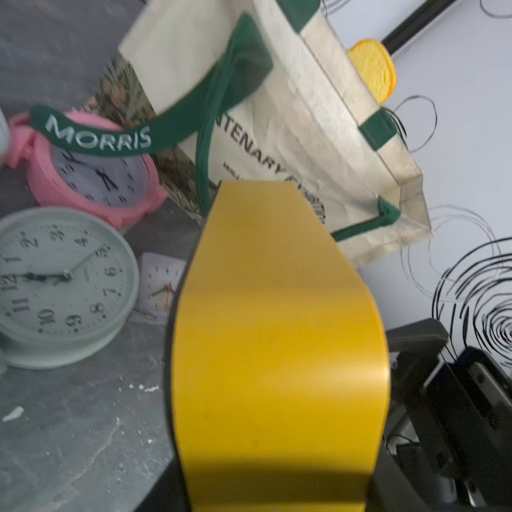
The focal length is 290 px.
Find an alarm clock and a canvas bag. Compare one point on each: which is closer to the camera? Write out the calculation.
Alarm clock: pixel (110, 187), depth ≈ 28.6 cm
Canvas bag: pixel (309, 130), depth ≈ 22.2 cm
Comparison: 22.2 < 28.6
Closer to the camera: canvas bag
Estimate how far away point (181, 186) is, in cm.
36.3
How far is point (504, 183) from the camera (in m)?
0.57
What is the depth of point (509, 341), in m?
0.57
